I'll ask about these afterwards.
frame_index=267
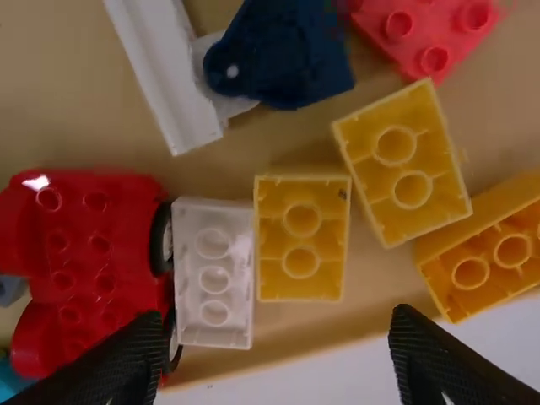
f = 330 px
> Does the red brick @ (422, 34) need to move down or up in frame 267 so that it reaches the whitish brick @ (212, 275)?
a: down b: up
a
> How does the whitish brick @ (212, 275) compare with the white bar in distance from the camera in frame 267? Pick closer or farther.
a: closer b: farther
b
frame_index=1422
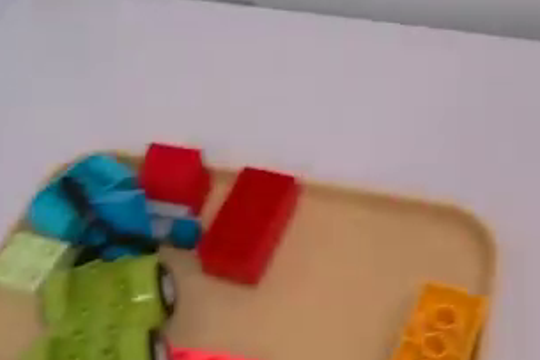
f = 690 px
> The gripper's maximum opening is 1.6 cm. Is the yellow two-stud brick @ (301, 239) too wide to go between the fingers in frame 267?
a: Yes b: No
a
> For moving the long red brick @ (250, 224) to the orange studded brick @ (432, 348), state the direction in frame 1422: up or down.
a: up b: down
b
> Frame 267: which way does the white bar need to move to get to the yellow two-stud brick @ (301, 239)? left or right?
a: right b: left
a
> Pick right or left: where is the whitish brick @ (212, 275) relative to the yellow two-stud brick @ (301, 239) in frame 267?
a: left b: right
a
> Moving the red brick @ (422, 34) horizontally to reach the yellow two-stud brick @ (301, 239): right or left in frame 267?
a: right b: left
b
